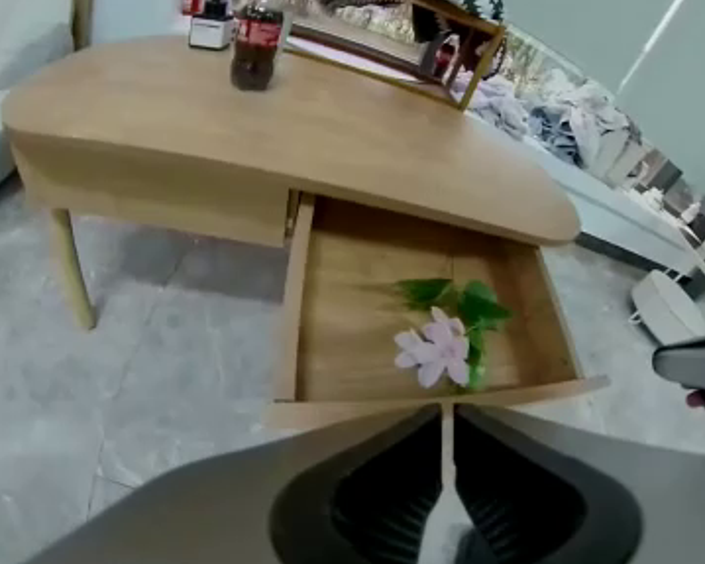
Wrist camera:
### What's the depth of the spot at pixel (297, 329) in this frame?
Close to 10.1 inches.

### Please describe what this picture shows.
The picture shows a gripper in front of a light wooden desk whose open drawer holds a pink flower with green leaves, with bottles and a framed mirror on the desktop.

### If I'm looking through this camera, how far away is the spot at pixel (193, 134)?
Around 11.6 inches.

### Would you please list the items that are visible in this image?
Visible items include a wooden desk, an open drawer, a pink flower with green leaves, a cola bottle, a small bottle with a white label, a framed mirror and a pile of fabric.

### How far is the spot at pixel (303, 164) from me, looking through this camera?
The camera is 11.9 inches from the spot at pixel (303, 164).

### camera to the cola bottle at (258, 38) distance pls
About 13.1 inches from the camera.

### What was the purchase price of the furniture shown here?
The price cannot be determined from the image.

